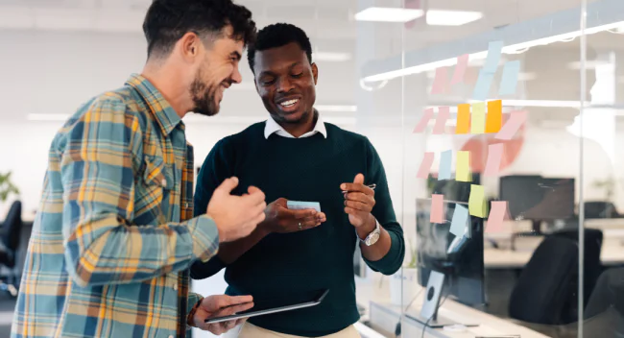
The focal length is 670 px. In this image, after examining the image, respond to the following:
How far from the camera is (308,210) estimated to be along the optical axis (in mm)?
1555

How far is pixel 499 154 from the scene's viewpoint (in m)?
2.32

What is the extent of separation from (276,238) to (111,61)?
501cm

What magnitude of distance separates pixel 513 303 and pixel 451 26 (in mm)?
1142

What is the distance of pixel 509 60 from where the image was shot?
7.46ft

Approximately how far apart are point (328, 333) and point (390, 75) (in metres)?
2.09

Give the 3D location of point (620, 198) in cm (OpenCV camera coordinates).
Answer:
(87, 8, 189)

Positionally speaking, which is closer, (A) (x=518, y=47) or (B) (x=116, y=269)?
(B) (x=116, y=269)

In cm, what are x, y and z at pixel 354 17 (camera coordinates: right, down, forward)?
(32, -115, 510)

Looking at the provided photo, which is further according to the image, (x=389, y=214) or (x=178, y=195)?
(x=389, y=214)

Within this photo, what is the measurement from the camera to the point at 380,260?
1741 mm

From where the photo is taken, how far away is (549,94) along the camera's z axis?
2.10 metres

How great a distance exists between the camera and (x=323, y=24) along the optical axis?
526 centimetres

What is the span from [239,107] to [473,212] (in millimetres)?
3773

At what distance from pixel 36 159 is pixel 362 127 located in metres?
3.73

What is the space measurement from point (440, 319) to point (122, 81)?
14.1 feet

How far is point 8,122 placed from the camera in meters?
6.39

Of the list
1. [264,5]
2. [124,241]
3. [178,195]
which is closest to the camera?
[124,241]

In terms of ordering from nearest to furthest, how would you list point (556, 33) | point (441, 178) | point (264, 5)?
1. point (556, 33)
2. point (441, 178)
3. point (264, 5)

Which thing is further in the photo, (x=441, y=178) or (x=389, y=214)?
(x=441, y=178)

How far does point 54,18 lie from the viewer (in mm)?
6281

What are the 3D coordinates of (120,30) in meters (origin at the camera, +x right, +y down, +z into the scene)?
(-1.79, -1.30, 6.28)

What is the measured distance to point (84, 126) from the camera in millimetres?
1105
